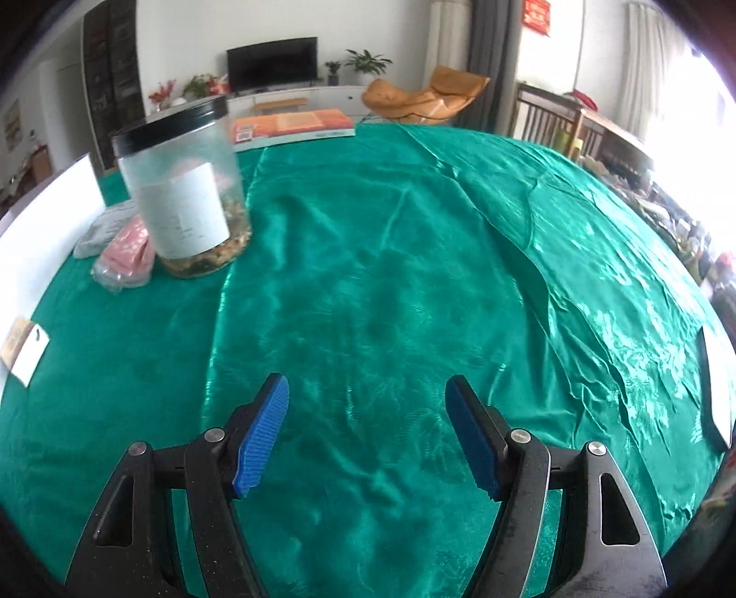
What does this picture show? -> It shows my gripper's two blue-padded fingers over a shiny green cloth, with a jar and a few other items on it and a living room behind.
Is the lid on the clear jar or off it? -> The black lid is on the jar.
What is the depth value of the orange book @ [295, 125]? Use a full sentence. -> The orange book @ [295, 125] sits 393 mm from the camera.
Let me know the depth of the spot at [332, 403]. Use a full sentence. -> The spot at [332, 403] sits 130 mm from the camera.
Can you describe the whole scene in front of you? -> A wrinkled green cloth covers the surface in front of my gripper, with a labelled clear jar, a pink item in clear plastic and a flat orange item towards the back and left. Beyond it is a bright room with a dark TV on a white cabinet, potted plants, a tan lounge chair and curtains. Clutter lines the right side near a bright window.
